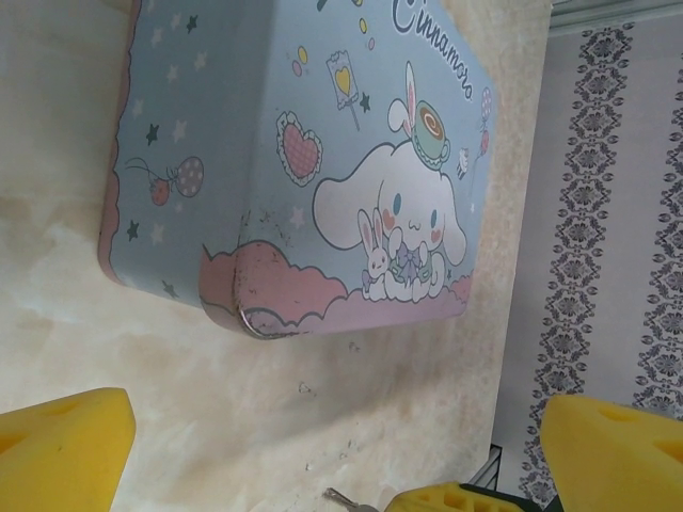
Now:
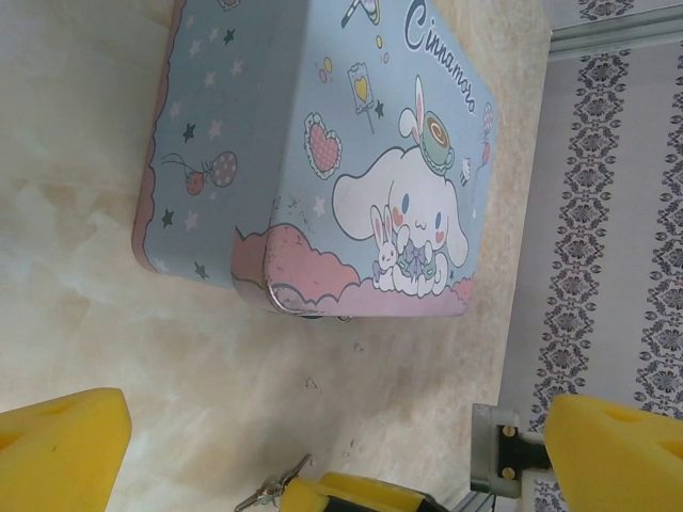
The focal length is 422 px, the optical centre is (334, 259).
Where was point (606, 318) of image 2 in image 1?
[608, 302]
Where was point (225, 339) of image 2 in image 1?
[209, 350]
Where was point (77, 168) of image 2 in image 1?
[29, 177]
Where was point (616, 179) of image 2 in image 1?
[618, 160]
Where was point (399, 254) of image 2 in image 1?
[391, 259]
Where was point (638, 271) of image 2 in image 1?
[640, 254]
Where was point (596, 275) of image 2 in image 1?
[597, 259]
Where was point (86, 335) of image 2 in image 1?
[51, 359]
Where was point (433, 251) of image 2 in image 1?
[429, 251]
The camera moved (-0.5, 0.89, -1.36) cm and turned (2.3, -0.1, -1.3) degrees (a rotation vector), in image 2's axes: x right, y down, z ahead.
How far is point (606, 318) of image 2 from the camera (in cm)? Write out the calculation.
Match in image 1: (608, 302)
Lens distortion: small
Corrected for the turn = (608, 302) rotated by (-2.3, 0.1, 1.3) degrees = (609, 326)
Shift in y = 326 - 318 = 8 px, too small to triangulate
Depth ≈ 64.1 cm
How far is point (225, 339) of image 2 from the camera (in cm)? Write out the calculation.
Match in image 1: (209, 350)
Lens distortion: small
Corrected for the turn = (209, 350) rotated by (-2.3, 0.1, 1.3) degrees = (206, 365)
Shift in y = 365 - 339 = 26 px
Pixels from centre = 365 - 259 = 106 px
Depth = (focal length × move down - pixels from centre × move ahead) / shift = (422 × 0.89 - 106 × (-1.36)) / 26 = (375.58 - (-144.16)) / 26 = 519.74 / 26 = 20.0 cm
